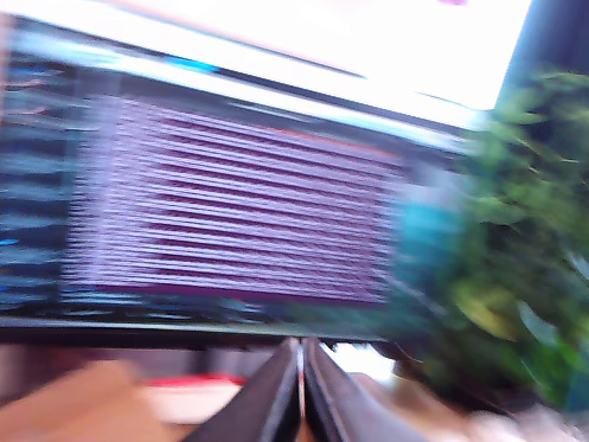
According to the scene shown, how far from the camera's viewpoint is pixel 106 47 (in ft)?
1.665

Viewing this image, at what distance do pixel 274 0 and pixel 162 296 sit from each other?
0.354 metres

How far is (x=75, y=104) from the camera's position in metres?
0.497

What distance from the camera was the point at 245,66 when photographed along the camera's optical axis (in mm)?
565

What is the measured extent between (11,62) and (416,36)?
48.5cm

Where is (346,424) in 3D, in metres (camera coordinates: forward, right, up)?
(0.087, 0.009, -0.034)

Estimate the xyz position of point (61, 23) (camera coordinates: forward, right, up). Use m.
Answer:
(0.492, -0.211, 0.179)

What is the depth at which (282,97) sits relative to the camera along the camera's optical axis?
584mm

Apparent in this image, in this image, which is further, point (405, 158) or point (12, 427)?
point (405, 158)

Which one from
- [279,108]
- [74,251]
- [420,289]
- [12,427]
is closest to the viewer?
[12,427]

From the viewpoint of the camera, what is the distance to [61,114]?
1.616 feet

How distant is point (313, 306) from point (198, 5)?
13.88 inches

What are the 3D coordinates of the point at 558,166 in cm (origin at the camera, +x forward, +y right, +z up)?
(74.4, 36.0, 7.4)

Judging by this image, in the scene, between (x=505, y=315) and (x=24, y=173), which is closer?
(x=24, y=173)

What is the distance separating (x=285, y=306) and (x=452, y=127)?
12.26 inches

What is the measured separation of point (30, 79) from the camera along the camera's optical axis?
19.07 inches

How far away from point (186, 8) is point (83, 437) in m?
0.429

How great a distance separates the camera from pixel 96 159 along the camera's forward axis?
0.506 metres

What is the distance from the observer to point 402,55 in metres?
0.708

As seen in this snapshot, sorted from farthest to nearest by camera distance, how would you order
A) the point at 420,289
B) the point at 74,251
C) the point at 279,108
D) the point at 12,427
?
the point at 420,289
the point at 279,108
the point at 74,251
the point at 12,427

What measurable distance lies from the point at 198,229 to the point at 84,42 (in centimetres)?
20.4

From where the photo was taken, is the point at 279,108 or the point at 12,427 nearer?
the point at 12,427

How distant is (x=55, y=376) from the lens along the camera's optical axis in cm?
58.9
